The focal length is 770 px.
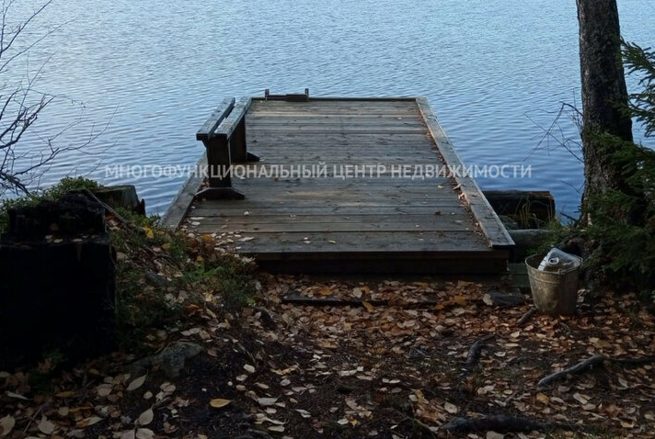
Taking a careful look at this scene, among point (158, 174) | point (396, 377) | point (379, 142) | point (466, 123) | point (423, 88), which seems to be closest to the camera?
point (396, 377)

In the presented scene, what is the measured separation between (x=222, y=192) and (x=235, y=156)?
4.20 ft

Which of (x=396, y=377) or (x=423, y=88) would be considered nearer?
(x=396, y=377)

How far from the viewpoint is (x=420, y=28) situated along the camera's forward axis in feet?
89.9

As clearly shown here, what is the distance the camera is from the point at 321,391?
4148mm

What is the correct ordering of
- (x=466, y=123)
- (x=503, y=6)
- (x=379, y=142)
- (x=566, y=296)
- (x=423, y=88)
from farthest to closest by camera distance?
(x=503, y=6) → (x=423, y=88) → (x=466, y=123) → (x=379, y=142) → (x=566, y=296)

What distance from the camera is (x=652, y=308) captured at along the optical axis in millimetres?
5779

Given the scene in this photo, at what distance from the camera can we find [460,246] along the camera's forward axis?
21.6 feet

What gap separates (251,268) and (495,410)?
2.58 metres

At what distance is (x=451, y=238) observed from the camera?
6763 millimetres

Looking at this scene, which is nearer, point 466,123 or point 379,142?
point 379,142

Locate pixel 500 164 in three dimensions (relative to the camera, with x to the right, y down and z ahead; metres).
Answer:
(2.98, -0.94, 13.27)

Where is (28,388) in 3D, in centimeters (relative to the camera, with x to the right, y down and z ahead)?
(-143, 81, 369)

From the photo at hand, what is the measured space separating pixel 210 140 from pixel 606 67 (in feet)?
11.7

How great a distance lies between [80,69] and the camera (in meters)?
20.2

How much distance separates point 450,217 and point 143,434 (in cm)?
445

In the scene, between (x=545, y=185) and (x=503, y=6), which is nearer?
(x=545, y=185)

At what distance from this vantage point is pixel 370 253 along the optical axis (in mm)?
6459

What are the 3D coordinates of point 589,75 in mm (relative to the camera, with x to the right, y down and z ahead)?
(2100, -1156, 6196)

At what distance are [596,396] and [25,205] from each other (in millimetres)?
3422

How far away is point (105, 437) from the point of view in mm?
3436

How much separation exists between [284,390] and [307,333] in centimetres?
119

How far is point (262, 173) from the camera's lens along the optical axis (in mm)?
8696
